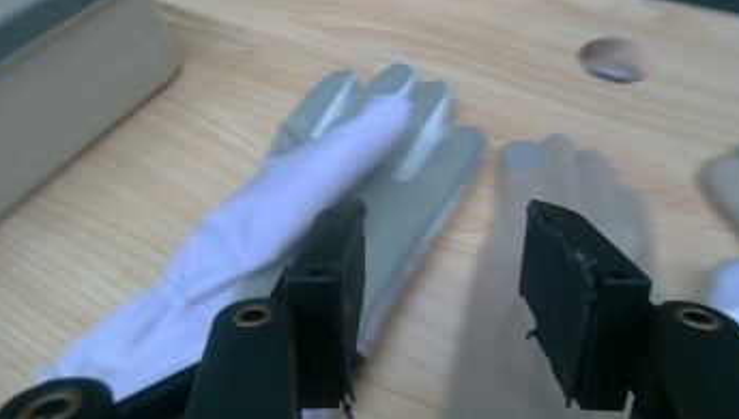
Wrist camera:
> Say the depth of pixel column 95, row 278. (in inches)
9.8 inches.
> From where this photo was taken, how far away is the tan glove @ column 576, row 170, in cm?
24.0 centimeters.
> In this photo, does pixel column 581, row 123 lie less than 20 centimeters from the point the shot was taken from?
Nope.
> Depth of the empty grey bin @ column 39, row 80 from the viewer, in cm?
26.1 centimeters.
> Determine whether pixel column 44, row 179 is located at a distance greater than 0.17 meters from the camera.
Yep.
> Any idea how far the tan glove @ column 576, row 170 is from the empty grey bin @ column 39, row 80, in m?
0.291 meters.
